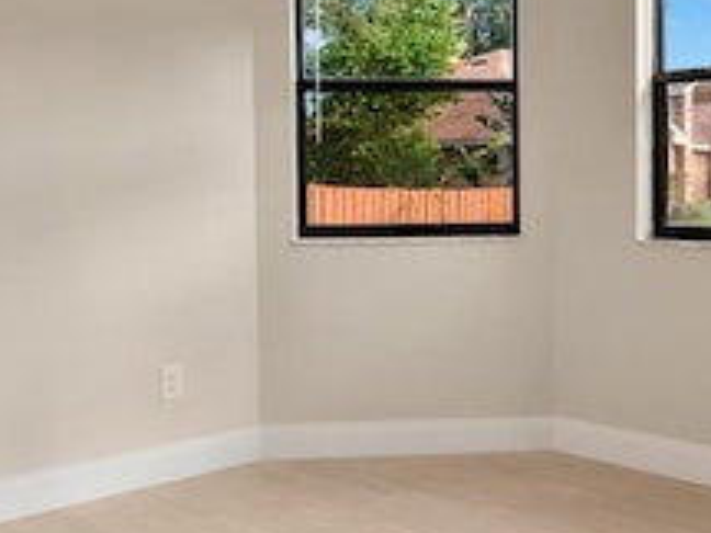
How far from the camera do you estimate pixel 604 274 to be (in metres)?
4.11

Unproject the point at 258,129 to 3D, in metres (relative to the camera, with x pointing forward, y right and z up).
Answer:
(4.38, -0.37, 0.56)

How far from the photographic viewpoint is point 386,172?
440cm

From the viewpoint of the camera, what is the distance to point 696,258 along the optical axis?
377 cm

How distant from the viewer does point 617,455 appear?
410 centimetres

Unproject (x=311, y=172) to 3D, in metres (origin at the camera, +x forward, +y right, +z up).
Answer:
(4.44, -0.16, 0.39)

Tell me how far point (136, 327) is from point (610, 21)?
2156mm

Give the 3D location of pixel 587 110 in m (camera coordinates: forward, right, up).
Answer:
(4.08, 0.94, 0.63)

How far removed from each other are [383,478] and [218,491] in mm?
594

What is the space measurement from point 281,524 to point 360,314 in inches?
40.8

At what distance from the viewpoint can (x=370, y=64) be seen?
4.37 m

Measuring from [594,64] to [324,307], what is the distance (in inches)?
58.5

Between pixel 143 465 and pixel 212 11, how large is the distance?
1.76 metres

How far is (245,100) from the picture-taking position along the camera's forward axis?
4351mm

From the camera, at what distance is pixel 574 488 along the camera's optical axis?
382 centimetres

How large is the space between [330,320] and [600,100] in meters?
1.43

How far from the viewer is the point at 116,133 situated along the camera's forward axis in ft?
13.4

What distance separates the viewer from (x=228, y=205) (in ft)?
14.3
